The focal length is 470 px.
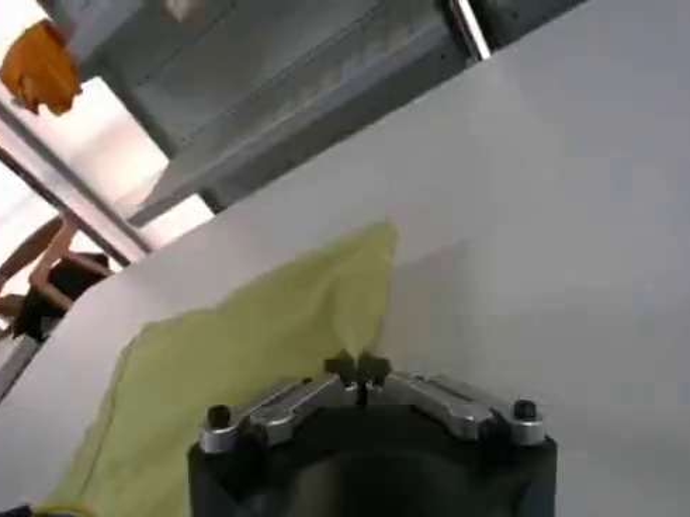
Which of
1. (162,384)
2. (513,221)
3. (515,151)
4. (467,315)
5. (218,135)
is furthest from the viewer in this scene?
(218,135)

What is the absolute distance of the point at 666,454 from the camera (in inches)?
5.85

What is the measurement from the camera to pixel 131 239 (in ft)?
6.96

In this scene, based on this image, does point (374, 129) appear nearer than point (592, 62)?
No

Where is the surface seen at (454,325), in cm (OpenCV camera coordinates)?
(5.6, 3.4, 23.6)

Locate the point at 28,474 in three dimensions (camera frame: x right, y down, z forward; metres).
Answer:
(-0.275, 0.187, 0.397)

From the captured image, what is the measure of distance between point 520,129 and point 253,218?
287mm

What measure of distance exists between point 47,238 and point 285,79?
57.48 inches

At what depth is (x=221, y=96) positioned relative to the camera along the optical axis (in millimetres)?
1366

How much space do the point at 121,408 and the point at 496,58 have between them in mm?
447

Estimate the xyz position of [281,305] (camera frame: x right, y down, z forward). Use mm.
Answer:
(-45, 33, 330)

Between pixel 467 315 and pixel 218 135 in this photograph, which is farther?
pixel 218 135

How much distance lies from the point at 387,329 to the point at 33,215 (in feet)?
7.91

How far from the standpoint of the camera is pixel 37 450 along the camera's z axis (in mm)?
421

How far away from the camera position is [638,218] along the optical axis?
21.8 centimetres

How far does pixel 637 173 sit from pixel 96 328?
22.41 inches

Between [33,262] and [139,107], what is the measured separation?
44.63 inches

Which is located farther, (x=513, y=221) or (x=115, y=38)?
(x=115, y=38)

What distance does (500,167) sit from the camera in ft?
1.01

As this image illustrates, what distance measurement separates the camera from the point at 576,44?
0.36m

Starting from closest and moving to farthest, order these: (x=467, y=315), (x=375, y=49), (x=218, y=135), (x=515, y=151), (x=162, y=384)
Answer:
(x=467, y=315) → (x=515, y=151) → (x=162, y=384) → (x=375, y=49) → (x=218, y=135)

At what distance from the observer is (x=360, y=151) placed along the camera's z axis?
46.3 cm

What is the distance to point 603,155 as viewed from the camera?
0.26 meters
